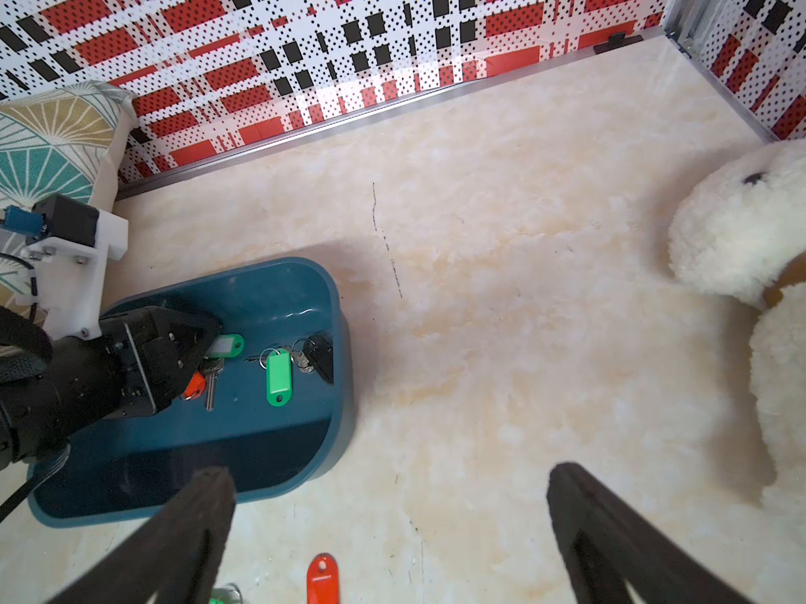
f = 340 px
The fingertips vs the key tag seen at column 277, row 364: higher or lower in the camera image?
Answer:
In the camera image, the fingertips appear lower than the key tag seen at column 277, row 364.
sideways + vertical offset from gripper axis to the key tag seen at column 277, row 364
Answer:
The alignment correction needed for the key tag seen at column 277, row 364 in gripper coordinates is 0.102 m left and 0.100 m down.
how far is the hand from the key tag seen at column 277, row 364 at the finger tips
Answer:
Around 0.238 m to the key tag seen at column 277, row 364.
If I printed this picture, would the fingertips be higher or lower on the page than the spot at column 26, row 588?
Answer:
In the picture, the fingertips appear higher than the spot at column 26, row 588.
